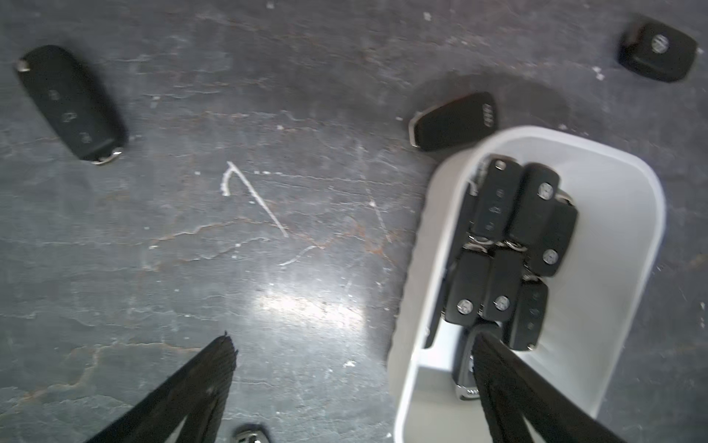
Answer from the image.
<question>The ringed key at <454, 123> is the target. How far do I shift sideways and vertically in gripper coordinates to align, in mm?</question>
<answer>77 to the right and 59 up</answer>
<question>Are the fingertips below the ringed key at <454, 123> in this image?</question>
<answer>yes</answer>
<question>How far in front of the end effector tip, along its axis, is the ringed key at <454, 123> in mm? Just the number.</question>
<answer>136</answer>
